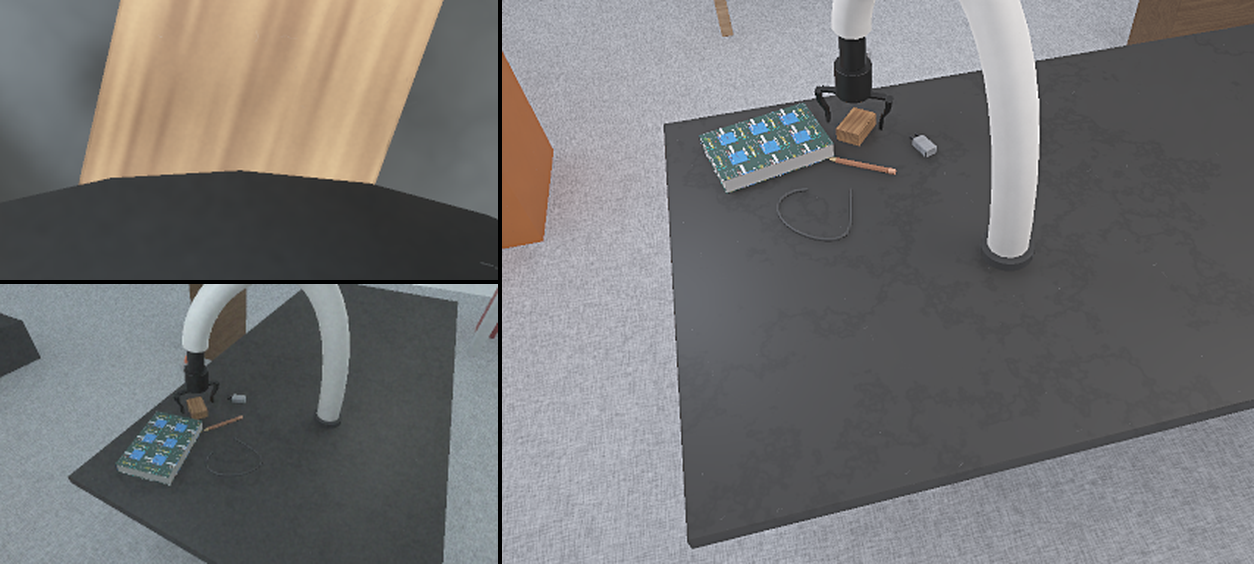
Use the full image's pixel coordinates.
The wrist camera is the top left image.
lens-to-block at pixel (263, 27) distance: 107mm
which farther the spot at (179, 63) vs the spot at (13, 113): the spot at (13, 113)
distance from camera to the spot at (101, 176): 117mm
the spot at (423, 92) camera distance: 138mm
